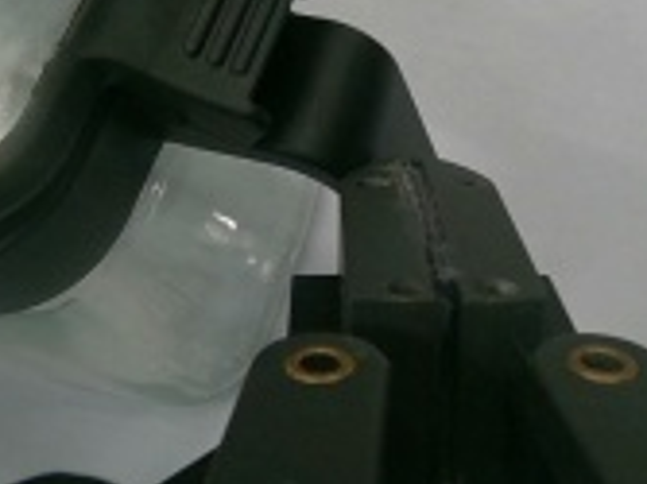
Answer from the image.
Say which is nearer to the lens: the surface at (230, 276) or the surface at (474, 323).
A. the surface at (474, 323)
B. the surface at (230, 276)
A.

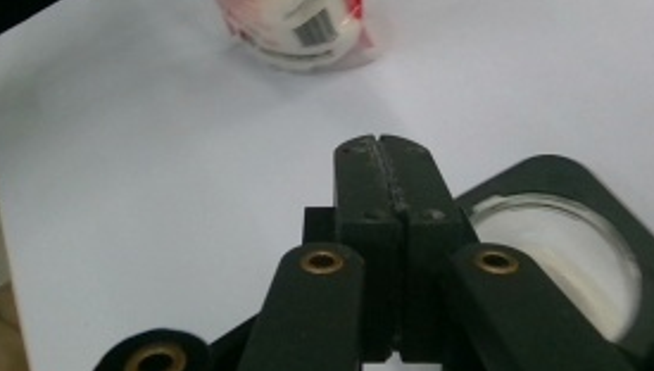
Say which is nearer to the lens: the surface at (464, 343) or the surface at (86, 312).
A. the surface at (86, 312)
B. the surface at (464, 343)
B.

